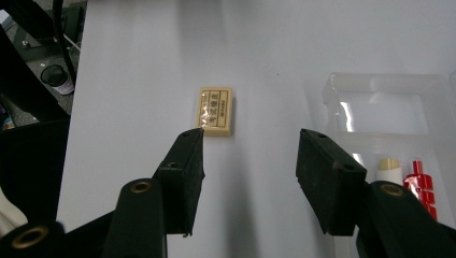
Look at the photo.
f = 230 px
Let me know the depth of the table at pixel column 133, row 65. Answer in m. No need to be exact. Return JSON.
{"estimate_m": 0.19}
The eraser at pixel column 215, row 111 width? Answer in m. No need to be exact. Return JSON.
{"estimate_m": 0.02}
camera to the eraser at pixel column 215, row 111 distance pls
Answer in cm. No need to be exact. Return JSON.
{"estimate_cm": 16}
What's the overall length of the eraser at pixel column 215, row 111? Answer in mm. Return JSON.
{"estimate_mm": 34}
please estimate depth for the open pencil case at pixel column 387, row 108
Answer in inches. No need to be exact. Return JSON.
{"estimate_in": 6}
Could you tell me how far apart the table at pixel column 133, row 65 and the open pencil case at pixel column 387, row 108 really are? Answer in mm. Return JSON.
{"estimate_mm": 196}
